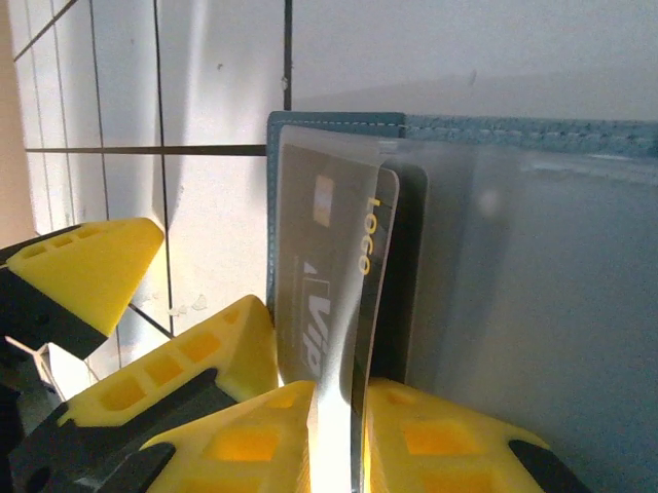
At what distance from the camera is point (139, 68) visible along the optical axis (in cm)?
20.9

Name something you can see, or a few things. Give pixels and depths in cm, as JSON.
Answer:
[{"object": "dark credit card", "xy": [334, 268], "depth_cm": 9.4}, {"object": "teal card holder", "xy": [338, 126], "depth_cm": 10.9}]

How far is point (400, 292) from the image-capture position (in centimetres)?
9.0

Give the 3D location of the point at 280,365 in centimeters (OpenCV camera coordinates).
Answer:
(-1.5, 3.6, 12.8)

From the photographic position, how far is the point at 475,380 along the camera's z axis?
83 millimetres

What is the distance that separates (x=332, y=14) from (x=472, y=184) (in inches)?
2.62

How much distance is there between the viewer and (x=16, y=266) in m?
0.171

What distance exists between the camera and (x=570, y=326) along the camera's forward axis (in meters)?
0.070

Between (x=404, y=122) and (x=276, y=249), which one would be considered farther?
(x=276, y=249)

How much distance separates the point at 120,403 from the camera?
105mm

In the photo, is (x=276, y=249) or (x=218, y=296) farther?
(x=218, y=296)

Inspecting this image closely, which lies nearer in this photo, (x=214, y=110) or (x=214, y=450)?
(x=214, y=450)

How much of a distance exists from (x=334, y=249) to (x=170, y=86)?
0.461ft

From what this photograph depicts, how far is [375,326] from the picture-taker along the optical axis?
9.1 centimetres

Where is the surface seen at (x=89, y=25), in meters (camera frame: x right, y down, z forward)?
(-0.153, -0.145, 0.258)

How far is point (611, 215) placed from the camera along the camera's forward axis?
0.063 meters

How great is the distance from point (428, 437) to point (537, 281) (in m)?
0.034

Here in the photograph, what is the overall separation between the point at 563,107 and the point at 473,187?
0.83 inches
